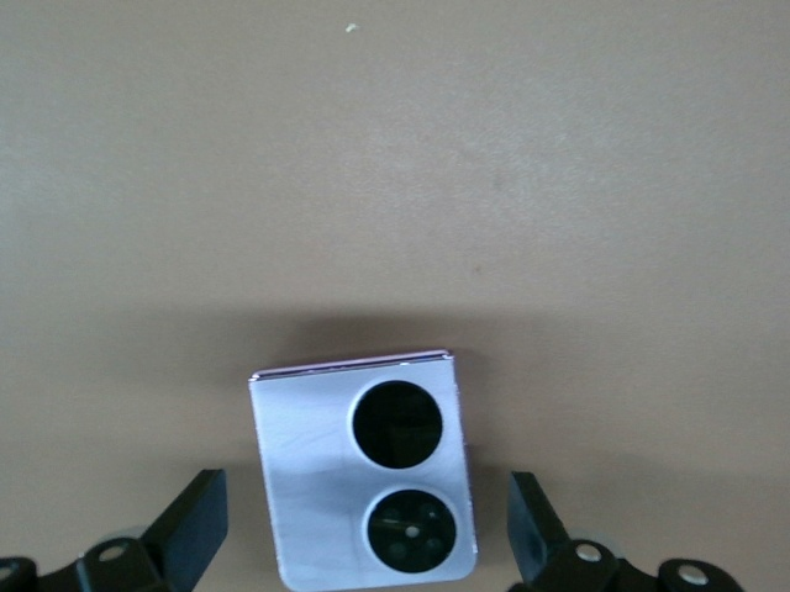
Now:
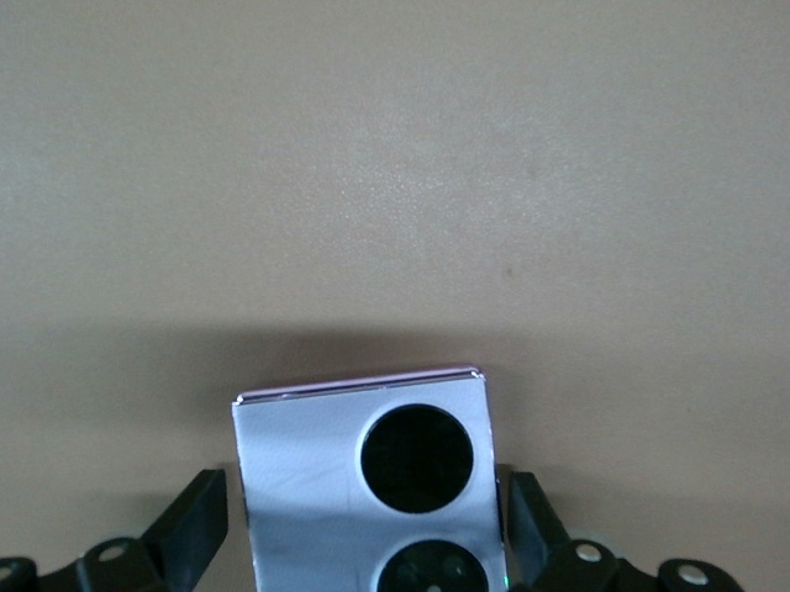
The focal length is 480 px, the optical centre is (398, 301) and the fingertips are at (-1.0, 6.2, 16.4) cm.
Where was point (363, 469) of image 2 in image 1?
[354, 432]
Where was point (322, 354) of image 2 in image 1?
[322, 339]
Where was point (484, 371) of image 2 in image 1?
[454, 354]
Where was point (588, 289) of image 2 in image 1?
[547, 283]
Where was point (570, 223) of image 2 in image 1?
[531, 228]
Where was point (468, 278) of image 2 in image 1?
[443, 275]
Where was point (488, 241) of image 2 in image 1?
[459, 244]
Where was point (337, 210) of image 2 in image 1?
[332, 219]
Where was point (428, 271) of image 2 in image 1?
[409, 270]
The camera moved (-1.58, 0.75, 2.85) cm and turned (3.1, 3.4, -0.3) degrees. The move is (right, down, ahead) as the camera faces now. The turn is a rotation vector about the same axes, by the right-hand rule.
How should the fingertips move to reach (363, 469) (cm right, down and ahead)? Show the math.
In image 1: (354, 432)
Lens distortion: small
Without the rotation = (354, 432) rotated by (-3.1, -3.4, 0.3) degrees = (323, 461)
Shift in x = 323 - 363 = -40 px
Pixels from centre = 323 - 398 = -75 px
Depth = (focal length · move right - pixels from centre · move ahead) / shift = (480 · (-1.58) - (-75) · 2.85) / (-40) = (-758.4 - (-213.75)) / (-40) = -544.65 / (-40) = 13.6 cm
Right of the camera = (x - centre x) · depth / focal length = (363 - 398) · 13.6 / 480 = -1.0 cm
Down from the camera = (y - centre y) · depth / focal length = (469 - 301) · 13.6 / 480 = 4.8 cm
Offset = (right, down, depth) - fingertips = (-1.0, 4.8, 13.6) - (-1.0, 6.2, 16.4) = (0.0, -1.4, -2.8) cm
Between the fingers? maybe
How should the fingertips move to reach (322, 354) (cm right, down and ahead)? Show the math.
In image 1: (322, 339)
Lens distortion: small
Without the rotation = (322, 339) rotated by (-3.1, -3.4, 0.3) degrees = (292, 365)
Shift in x = 292 - 322 = -30 px
Pixels from centre = 292 - 398 = -106 px
Depth = (focal length · move right - pixels from centre · move ahead) / shift = (480 · (-1.58) - (-106) · 2.85) / (-30) = (-758.4 - (-302.1)) / (-30) = -456.3 / (-30) = 15.2 cm
Right of the camera = (x - centre x) · depth / focal length = (322 - 398) · 15.2 / 480 = -2.4 cm
Down from the camera = (y - centre y) · depth / focal length = (354 - 301) · 15.2 / 480 = 1.7 cm
Offset = (right, down, depth) - fingertips = (-2.4, 1.7, 15.2) - (-1.0, 6.2, 16.4) = (-1.4, -4.5, -1.2) cm
Between the fingers? no
